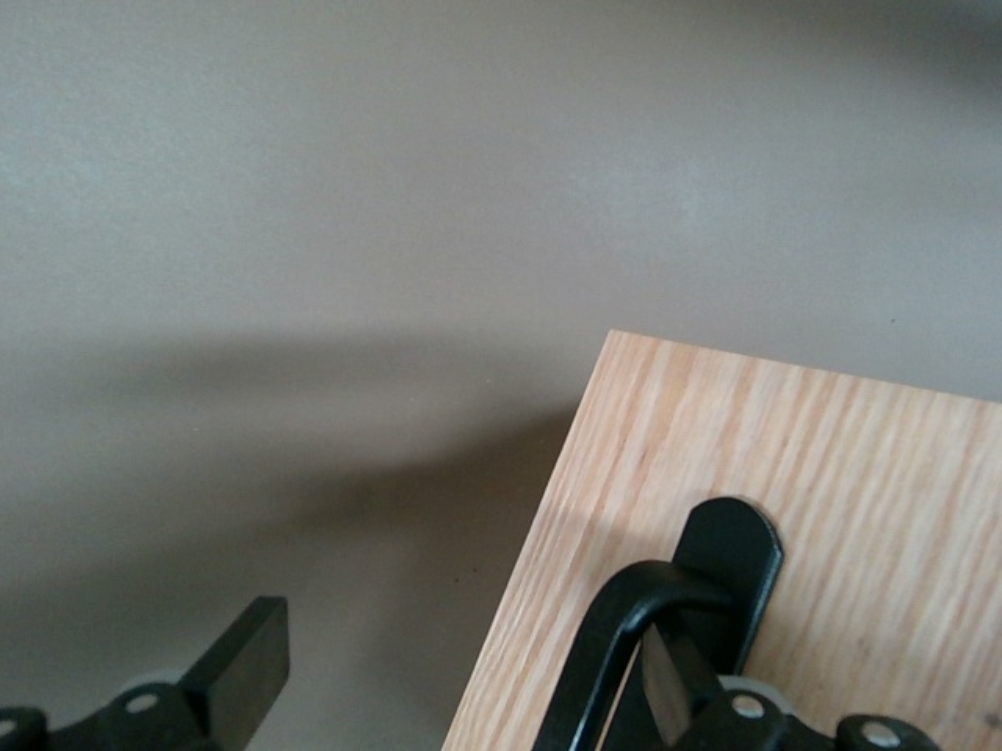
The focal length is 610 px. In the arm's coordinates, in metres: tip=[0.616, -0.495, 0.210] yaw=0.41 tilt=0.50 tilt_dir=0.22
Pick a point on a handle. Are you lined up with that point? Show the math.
Handle: at (627, 642)
Where the gripper would land: (310, 401)
Gap right in the image: about 0.023 m
Gap up in the image: about 0.000 m
Image right, in the arm's axes = (cos(yaw), sin(yaw)) = (cos(0.41), sin(0.41)) = (0.917, 0.399)
Image up, in the arm's axes = (-sin(yaw), cos(yaw)) = (-0.399, 0.917)
Move = gap right * image right + gap up * image up = 0.023 * (0.917, 0.399) + 0.000 * (-0.399, 0.917) = (0.021, 0.009) m
New position = tip + move = (0.616, -0.495) + (0.021, 0.009) = (0.637, -0.486) m
Distance to move = sqrt(0.021^2 + 0.009^2) = 0.023 m
Lined up (within 0.02 m)? 0.023 >= 0.02, so no
